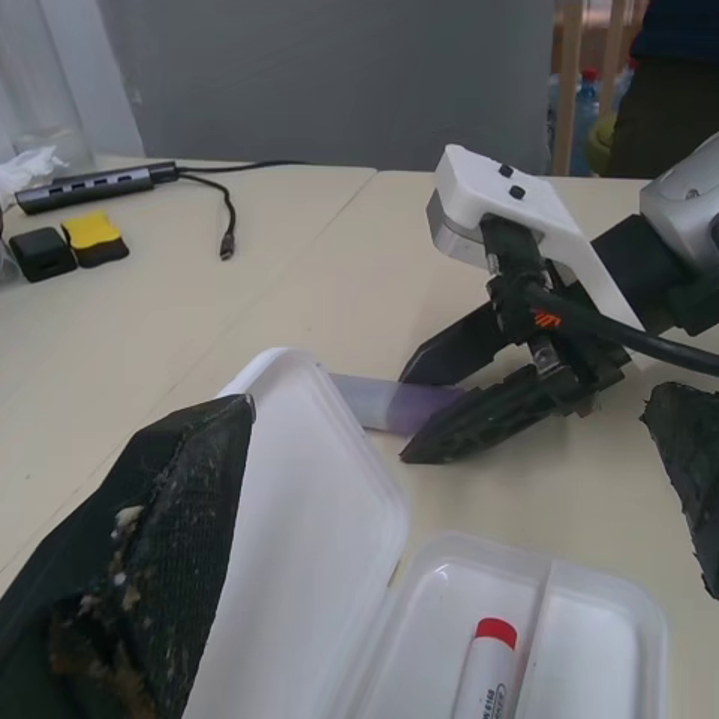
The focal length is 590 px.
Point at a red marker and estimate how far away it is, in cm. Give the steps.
Position in the image: (489, 667)
Edge pixels: (464, 666), (514, 675)
Size in pixels = sqrt((514 - 464)^2 + (675 - 666)^2) = 51 px
True size ≈ 1.6 cm
Depth = focal length * true size / size in pixels = 590 * 1.6 / 51 = 18.5 cm
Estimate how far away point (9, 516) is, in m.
0.258
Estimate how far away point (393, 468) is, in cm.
25.6
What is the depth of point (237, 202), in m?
0.528
